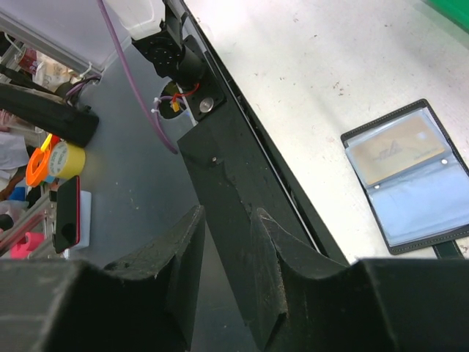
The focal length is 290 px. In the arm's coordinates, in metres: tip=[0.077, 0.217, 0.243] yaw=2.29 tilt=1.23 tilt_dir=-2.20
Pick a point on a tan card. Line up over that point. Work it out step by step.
Tan card: pixel (407, 143)
Spot straight below the gripper: (339, 240)
Gap right in the image ≈ 0.090 m
Gap up in the image ≈ 0.104 m
Image right, in the arm's axes = (cos(yaw), sin(yaw)) = (cos(2.29), sin(2.29)) = (-0.659, 0.752)
Image up, in the arm's axes = (-sin(yaw), cos(yaw)) = (-0.752, -0.659)
Move = gap right × image right + gap up × image up = 0.090 × (-0.659, 0.752) + 0.104 × (-0.752, -0.659) = (-0.138, -0.001) m
Target = tip + move = (0.077, 0.217) + (-0.138, -0.001) = (-0.061, 0.216) m
Length of the move = √((-0.138)² + (-0.001)²) = 0.138 m
Lined up before the move (within 0.02 m)? 0.138 ≥ 0.02, so no
